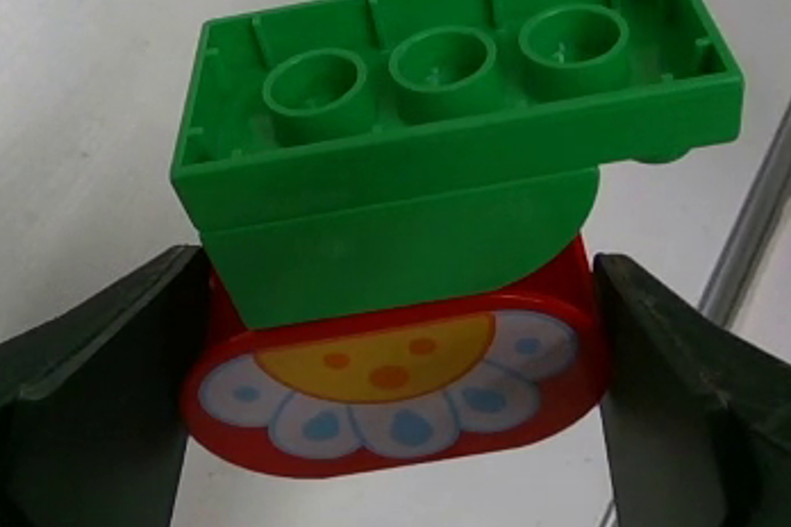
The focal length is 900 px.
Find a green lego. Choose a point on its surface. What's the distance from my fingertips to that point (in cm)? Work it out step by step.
Where the fingertips would meet: at (398, 272), depth ≈ 14.9 cm
Green lego: at (398, 146), depth ≈ 10.0 cm
Forward = object depth - fingertip depth = 10.0 - 14.9 = -4.9 cm
Right of the fingertips ≈ 0.2 cm
Down from the fingertips ≈ -2.0 cm
Total distance = √(forward² + right² + down²) = √((-4.9)² + 0.2² + (-2.0)²) = 5.3 cm
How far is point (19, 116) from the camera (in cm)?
26.5
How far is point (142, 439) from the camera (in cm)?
11.4
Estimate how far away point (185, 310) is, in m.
0.133
